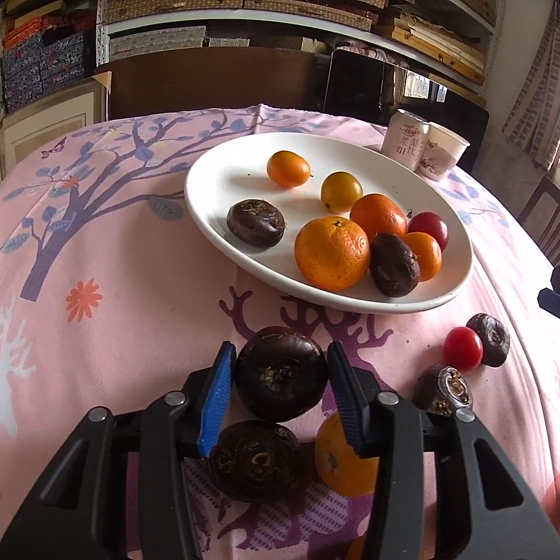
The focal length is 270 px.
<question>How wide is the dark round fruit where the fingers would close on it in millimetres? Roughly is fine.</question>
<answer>40</answer>
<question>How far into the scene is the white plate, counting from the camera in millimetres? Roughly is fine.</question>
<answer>231</answer>
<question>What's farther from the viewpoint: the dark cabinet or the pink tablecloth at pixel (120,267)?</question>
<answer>dark cabinet</answer>
